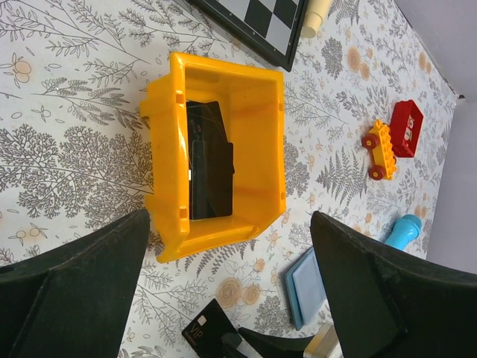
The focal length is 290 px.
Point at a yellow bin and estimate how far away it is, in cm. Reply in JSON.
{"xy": [247, 92], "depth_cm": 31.4}
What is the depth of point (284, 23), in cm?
36.2
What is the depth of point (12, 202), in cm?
22.6
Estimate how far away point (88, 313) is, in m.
0.087
